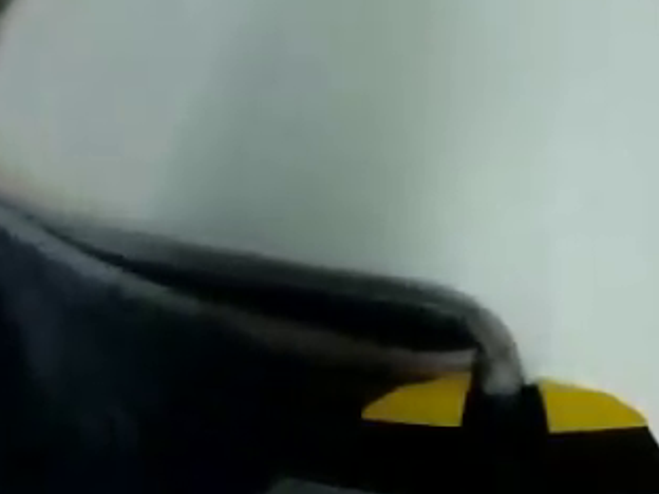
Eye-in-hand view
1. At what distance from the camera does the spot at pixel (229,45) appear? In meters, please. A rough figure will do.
about 0.17 m
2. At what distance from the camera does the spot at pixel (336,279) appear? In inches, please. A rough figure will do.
about 5 in
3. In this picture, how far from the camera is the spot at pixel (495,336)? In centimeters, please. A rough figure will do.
about 12 cm
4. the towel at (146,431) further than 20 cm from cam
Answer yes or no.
no
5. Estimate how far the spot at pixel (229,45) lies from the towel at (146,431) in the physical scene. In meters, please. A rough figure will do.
about 0.14 m
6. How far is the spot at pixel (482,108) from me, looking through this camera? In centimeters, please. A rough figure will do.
about 15 cm
